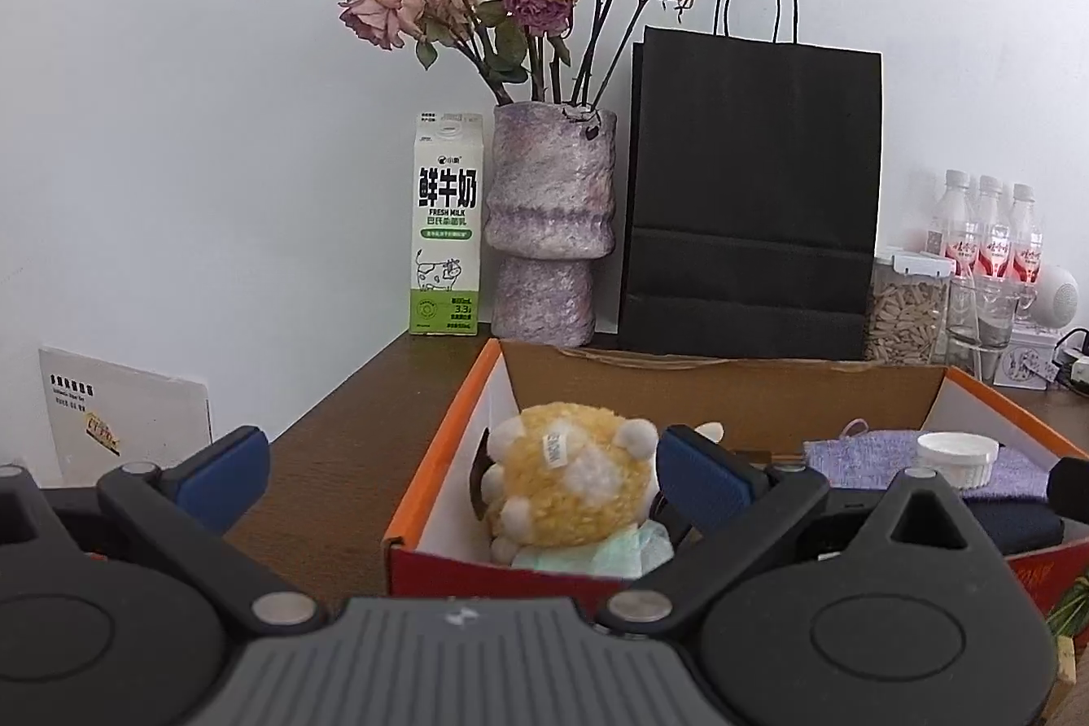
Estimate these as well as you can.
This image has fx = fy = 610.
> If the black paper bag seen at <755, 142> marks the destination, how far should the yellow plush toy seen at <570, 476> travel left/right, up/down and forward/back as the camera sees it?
Right 247 millimeters, up 201 millimeters, forward 338 millimeters.
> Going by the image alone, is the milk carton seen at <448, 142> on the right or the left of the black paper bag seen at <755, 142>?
Left.
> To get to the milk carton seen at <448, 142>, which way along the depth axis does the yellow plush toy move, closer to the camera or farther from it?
Farther.
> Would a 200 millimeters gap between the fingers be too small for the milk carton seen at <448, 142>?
No.
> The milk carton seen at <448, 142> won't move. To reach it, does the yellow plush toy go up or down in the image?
Up.
